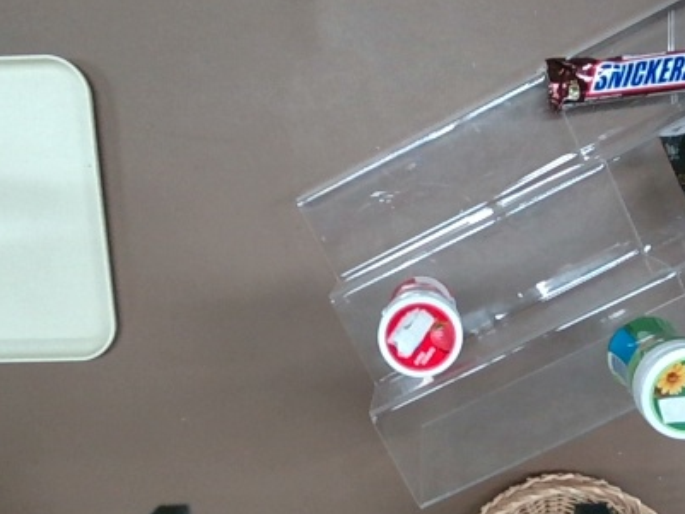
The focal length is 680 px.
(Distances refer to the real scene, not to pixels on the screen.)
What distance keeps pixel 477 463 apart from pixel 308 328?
189mm

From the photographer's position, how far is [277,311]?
59.8 cm

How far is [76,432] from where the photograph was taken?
0.643m

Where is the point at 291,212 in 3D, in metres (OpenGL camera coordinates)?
(-0.042, 0.037, -0.582)

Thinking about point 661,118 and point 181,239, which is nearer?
point 661,118

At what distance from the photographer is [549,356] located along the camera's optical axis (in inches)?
21.95

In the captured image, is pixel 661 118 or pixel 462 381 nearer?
pixel 661 118

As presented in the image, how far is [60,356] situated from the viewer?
0.628 metres

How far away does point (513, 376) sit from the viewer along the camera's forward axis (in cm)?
56.9

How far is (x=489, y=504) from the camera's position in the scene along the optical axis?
585 mm

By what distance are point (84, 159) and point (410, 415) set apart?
1.139ft

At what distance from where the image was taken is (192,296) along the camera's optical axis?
0.606 metres

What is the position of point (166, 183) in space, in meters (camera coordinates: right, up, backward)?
(-0.145, 0.061, -0.594)

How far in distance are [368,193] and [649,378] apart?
297mm

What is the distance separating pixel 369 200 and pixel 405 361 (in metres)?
0.194

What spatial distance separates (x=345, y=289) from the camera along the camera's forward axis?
1.881 feet

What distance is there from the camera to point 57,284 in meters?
0.622

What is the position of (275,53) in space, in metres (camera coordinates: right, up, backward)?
(-0.053, 0.164, -0.567)

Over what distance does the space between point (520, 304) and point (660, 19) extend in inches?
10.07

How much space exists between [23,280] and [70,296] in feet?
0.141
